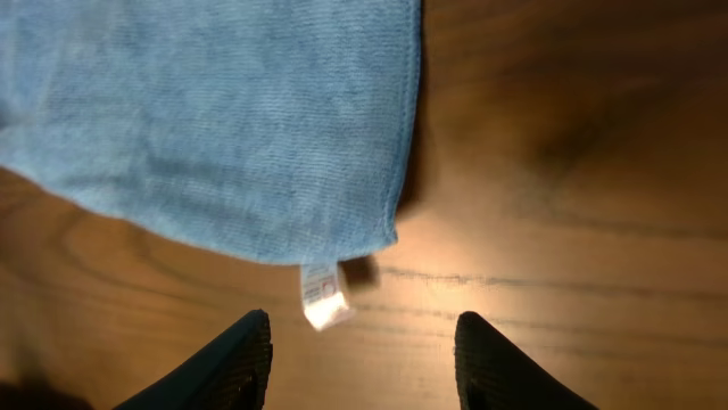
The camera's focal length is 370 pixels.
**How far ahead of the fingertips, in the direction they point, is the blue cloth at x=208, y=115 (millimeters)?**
116 mm or so.

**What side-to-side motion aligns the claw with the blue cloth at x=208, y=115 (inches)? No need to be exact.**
Best guess: 3 in to the left.

